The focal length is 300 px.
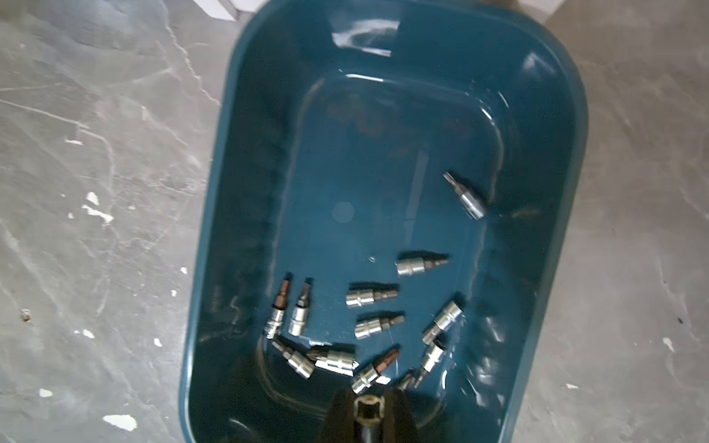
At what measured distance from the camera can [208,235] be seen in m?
0.16

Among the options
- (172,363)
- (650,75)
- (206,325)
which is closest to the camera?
(206,325)

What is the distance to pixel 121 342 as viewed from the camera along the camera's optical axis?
23.2cm

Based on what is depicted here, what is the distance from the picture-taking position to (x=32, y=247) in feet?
0.77

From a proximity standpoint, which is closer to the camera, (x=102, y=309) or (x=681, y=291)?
(x=681, y=291)

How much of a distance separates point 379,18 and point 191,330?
0.18 meters

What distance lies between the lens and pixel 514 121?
0.18 m

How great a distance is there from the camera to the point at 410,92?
0.20 m

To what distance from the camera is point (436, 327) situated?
0.660 feet

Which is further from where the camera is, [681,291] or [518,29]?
[681,291]

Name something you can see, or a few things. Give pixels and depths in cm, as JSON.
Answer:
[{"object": "storage box", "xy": [214, 194], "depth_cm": 15.4}]

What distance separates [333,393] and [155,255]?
0.16m

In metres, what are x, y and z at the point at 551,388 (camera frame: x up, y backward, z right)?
(-0.109, -0.205, 0.137)

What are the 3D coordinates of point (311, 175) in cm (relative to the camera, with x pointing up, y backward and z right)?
(2.9, -20.8, -2.8)

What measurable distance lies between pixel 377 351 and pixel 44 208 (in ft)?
0.86

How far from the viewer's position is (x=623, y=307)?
19.7 cm

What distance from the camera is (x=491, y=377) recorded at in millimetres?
161

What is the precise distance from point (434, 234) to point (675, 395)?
19.5 cm
